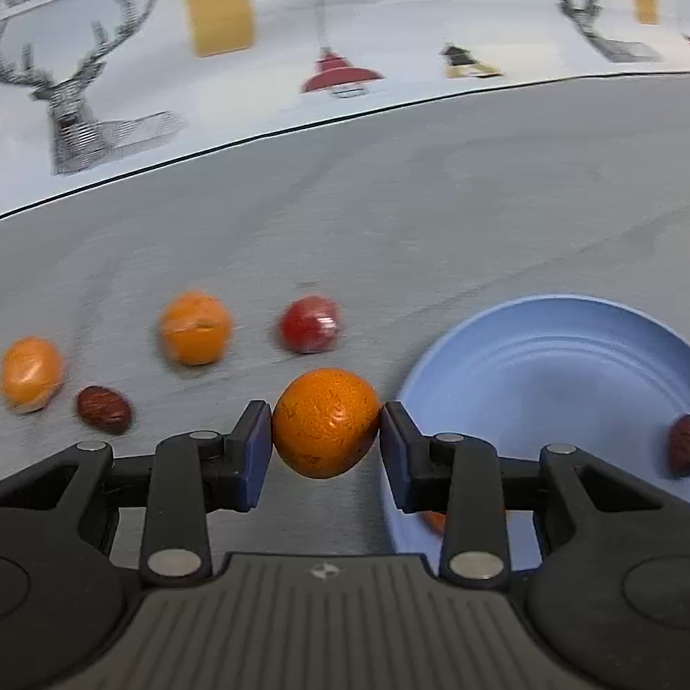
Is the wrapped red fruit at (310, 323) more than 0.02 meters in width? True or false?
true
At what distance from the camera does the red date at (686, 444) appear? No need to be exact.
Looks like 0.20 meters.
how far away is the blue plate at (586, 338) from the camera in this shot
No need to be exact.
It's roughly 0.26 meters from the lens.
